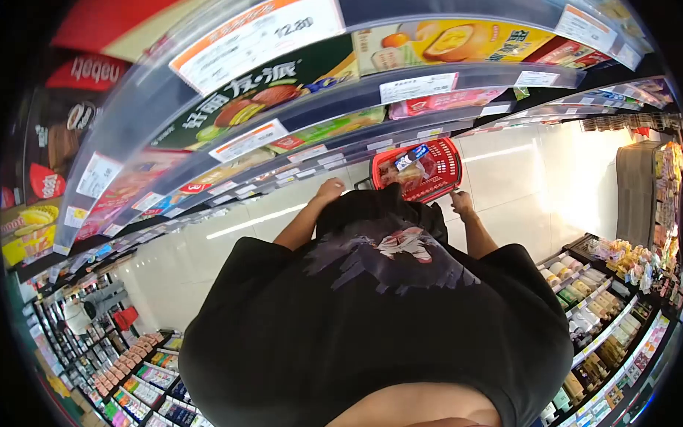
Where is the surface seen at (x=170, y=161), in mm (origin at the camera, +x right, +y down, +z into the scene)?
(-241, -75, 246)

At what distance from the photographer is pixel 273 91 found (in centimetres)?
19.5

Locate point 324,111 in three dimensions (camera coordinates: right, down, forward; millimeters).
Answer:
(-22, -129, 266)

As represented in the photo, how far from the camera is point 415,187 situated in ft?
4.126

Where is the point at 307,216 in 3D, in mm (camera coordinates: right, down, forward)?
(-80, 8, 525)

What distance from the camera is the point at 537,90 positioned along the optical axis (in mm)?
339

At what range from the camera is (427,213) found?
0.528 metres

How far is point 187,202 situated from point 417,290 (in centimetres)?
68.5

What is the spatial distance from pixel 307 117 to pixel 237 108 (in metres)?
0.095

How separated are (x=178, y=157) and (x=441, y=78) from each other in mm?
357

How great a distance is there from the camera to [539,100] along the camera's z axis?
0.343 metres

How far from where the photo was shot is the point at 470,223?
52.9 cm

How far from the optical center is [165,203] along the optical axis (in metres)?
0.532

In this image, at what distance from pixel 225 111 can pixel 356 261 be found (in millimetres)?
216

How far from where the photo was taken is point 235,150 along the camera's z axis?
11.18 inches

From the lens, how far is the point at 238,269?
1.023ft
